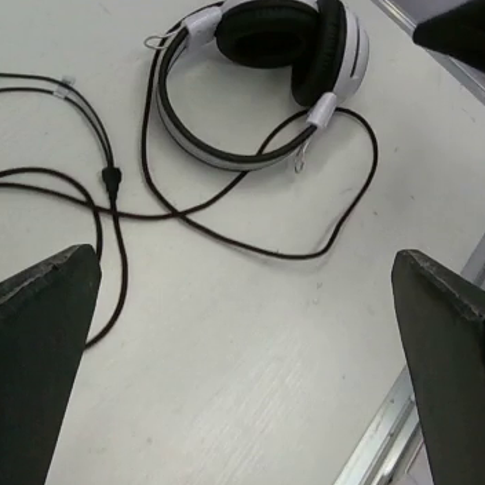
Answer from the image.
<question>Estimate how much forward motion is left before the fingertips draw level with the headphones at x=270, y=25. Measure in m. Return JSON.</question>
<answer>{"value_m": 0.338}</answer>
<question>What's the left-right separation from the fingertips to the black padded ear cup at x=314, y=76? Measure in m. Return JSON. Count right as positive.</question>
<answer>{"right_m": 0.050}</answer>
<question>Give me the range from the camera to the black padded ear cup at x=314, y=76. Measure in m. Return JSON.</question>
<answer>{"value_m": 0.487}</answer>
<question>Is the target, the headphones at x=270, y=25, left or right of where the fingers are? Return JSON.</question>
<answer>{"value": "right"}</answer>
